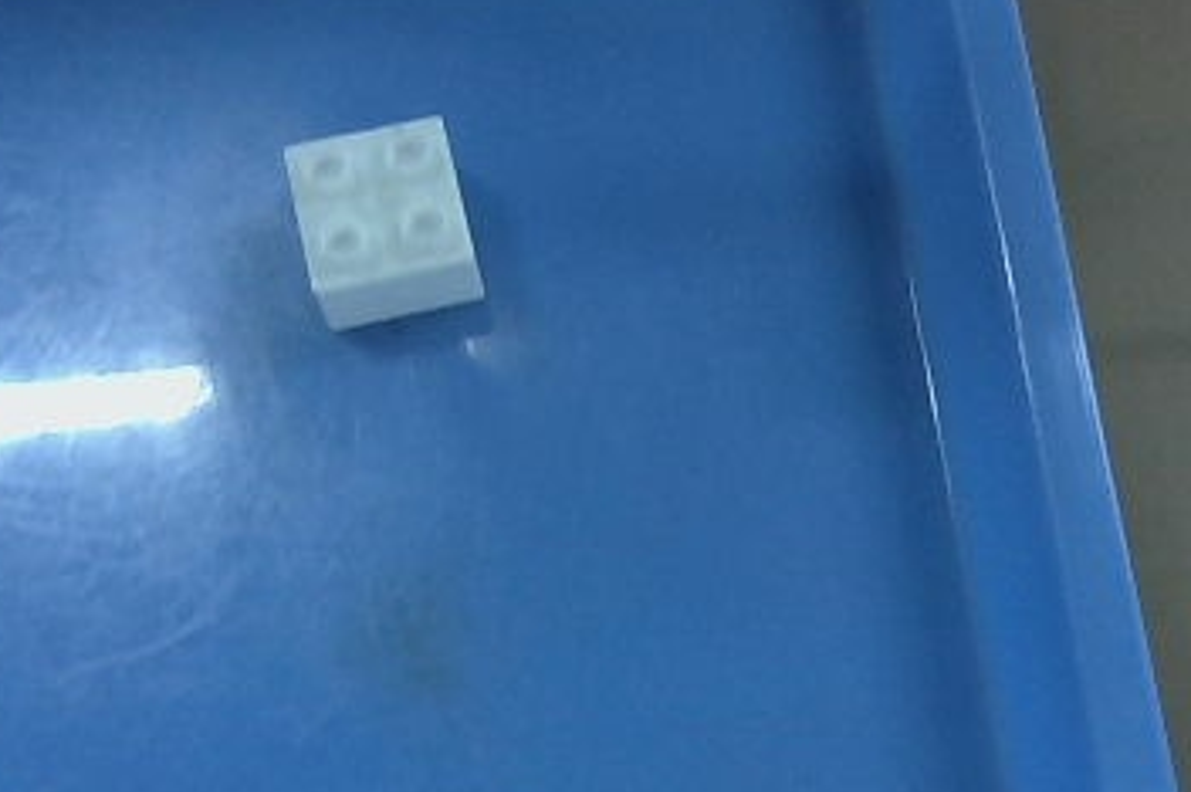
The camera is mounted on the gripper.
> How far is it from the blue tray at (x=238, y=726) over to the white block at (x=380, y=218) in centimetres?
10.2 centimeters
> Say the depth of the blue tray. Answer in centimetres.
30.1 centimeters
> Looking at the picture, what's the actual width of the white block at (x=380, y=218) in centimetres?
3.2 centimeters
